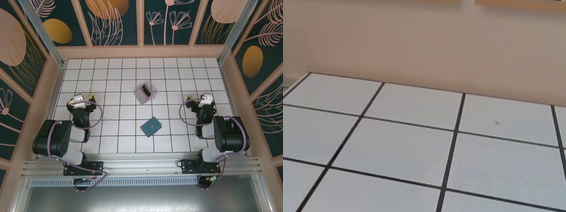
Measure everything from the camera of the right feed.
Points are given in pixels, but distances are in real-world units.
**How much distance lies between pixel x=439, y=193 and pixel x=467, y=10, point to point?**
roughly 23.5 cm

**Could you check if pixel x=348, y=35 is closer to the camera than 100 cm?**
yes

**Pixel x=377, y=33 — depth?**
roughly 50.4 cm

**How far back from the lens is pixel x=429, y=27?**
roughly 49.3 cm

